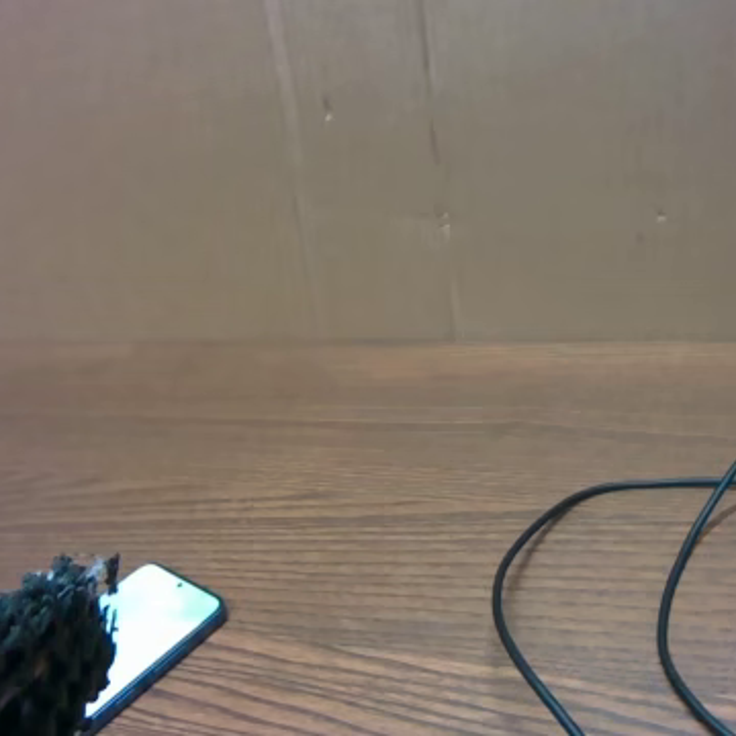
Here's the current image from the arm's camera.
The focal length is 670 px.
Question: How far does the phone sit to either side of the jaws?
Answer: 14.9 cm left.

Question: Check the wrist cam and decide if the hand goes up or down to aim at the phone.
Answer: Down.

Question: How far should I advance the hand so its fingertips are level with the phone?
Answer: 19.3 cm.

